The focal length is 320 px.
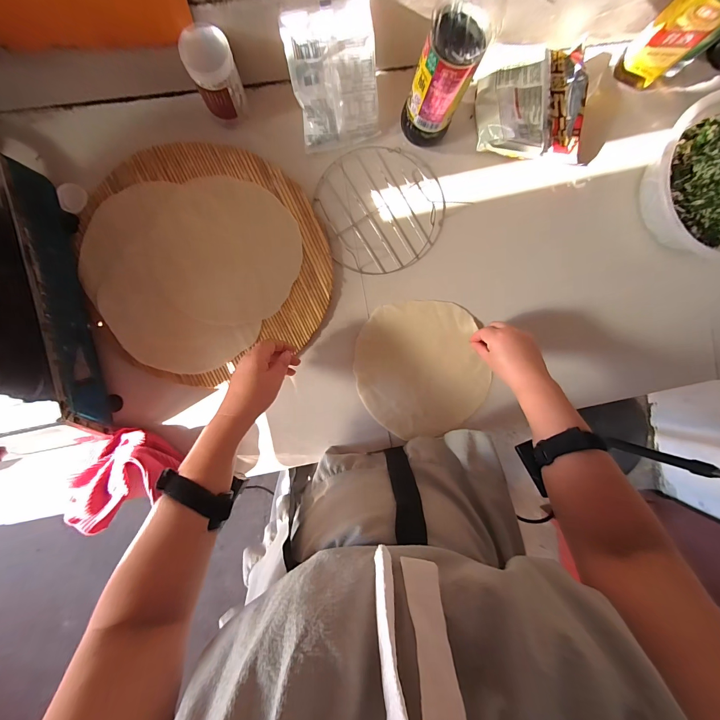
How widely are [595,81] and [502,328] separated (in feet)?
1.575

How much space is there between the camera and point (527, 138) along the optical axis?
0.471 metres

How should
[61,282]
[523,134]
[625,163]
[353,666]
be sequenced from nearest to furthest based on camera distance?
1. [353,666]
2. [61,282]
3. [523,134]
4. [625,163]

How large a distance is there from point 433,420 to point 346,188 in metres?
0.389

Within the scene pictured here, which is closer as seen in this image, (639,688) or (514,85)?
(639,688)

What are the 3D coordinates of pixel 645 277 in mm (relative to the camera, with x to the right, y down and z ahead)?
(421, -121, 477)

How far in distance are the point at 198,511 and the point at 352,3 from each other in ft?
1.927

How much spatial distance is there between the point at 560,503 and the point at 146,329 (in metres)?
0.572

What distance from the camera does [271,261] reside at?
1.599 ft

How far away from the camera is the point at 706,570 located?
105.2 centimetres

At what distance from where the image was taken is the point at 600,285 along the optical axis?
49.6 centimetres

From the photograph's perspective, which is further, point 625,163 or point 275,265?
point 625,163

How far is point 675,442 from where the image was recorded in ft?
3.996

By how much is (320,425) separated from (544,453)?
0.315 meters

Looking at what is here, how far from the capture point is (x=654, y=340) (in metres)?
0.512

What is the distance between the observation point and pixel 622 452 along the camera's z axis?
130.2cm

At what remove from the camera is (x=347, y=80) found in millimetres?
440

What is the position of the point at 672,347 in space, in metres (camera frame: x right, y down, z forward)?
(0.501, -0.021, 0.520)

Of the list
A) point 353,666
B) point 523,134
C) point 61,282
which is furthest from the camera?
point 523,134

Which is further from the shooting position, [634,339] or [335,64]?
[634,339]

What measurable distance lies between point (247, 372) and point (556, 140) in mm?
566

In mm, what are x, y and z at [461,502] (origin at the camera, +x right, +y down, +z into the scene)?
(125, 176, 402)

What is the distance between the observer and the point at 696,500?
3.999 feet
